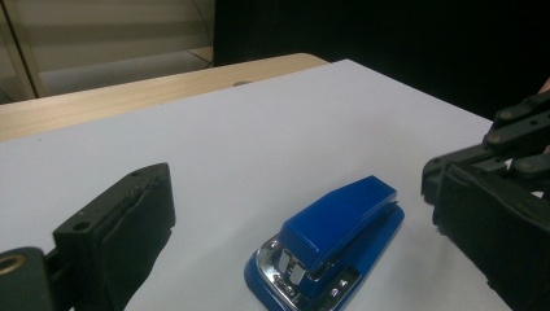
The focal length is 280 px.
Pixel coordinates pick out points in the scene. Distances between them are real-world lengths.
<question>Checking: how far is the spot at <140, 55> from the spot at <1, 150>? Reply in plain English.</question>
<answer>Roughly 1380 mm in a straight line.</answer>
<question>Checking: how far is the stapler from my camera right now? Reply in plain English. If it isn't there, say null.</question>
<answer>It's about 141 mm away.</answer>
